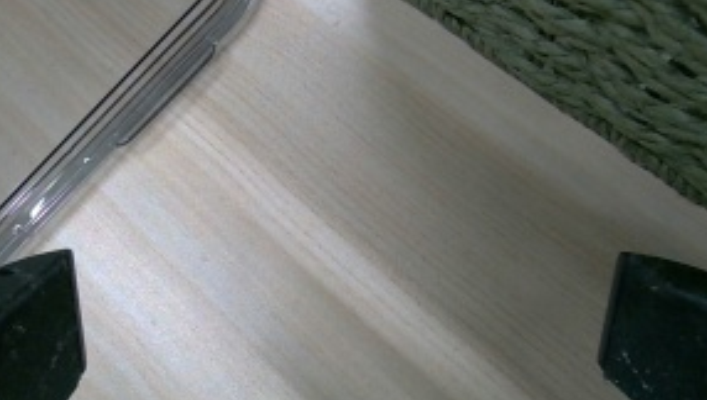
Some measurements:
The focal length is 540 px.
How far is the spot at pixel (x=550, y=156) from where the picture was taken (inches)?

Roughly 5.6 in.

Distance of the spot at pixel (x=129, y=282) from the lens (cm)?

Roughly 14.7 cm.

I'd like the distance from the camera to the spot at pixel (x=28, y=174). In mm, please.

Roughly 160 mm.

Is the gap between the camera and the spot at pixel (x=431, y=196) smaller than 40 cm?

Yep.

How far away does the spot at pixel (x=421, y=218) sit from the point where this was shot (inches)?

Roughly 5.6 in.

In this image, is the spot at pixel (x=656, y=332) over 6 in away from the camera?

Nope.

